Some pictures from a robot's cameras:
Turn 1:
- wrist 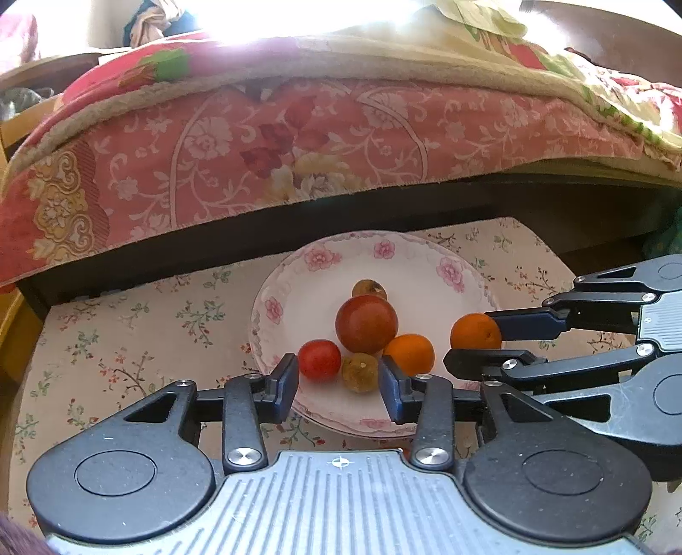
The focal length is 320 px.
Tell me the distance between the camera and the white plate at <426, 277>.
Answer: roughly 26.6 centimetres
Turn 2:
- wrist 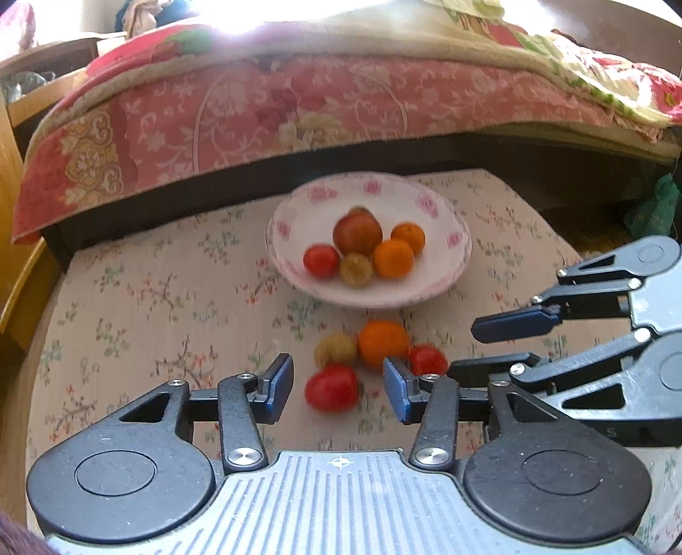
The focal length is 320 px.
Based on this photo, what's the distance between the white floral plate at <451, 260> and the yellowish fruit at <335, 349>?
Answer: roughly 12.9 centimetres
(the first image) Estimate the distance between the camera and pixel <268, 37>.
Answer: roughly 20.5 centimetres
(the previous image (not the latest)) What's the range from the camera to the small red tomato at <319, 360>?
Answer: roughly 19.7 centimetres
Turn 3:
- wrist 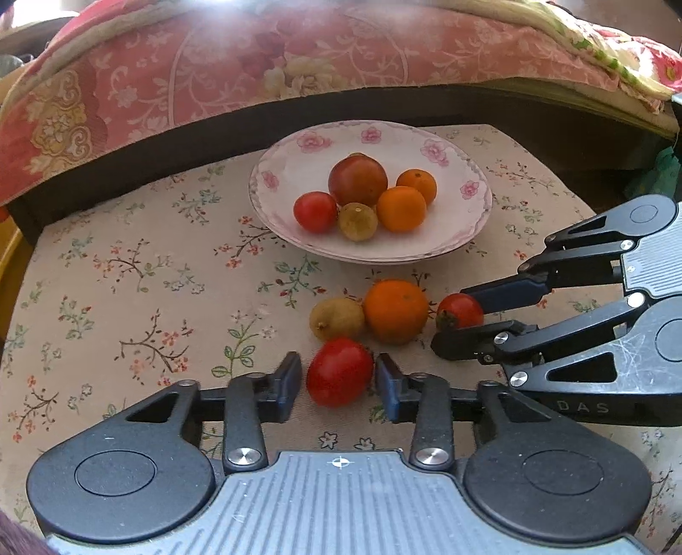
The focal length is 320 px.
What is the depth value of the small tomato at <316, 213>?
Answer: roughly 20.3 centimetres
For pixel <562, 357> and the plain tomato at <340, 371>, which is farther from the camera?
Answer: the plain tomato at <340, 371>
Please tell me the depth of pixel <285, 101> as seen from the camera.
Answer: roughly 27.3 centimetres
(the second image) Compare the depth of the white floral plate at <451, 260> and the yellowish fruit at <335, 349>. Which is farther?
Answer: the white floral plate
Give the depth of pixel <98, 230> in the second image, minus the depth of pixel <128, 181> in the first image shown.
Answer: 6.6 centimetres
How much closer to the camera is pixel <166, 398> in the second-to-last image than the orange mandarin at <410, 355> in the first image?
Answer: 11.3 centimetres
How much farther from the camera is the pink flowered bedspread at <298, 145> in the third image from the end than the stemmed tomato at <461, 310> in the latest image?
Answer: 10.2 centimetres
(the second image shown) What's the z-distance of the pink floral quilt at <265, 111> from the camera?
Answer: roughly 29.8 centimetres
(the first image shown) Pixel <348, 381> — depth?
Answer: roughly 19.4 centimetres
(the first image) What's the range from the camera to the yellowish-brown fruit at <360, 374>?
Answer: roughly 19.2 centimetres
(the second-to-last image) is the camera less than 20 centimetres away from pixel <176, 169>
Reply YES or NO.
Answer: NO
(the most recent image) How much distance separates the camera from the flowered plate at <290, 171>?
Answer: roughly 25.1 centimetres
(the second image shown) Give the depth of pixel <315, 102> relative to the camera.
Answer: roughly 30.8 centimetres
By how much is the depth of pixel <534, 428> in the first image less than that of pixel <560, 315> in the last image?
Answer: 12.7 centimetres
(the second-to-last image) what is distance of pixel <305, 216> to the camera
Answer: roughly 30.9 centimetres
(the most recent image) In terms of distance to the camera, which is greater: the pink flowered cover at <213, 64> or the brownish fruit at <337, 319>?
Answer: the pink flowered cover
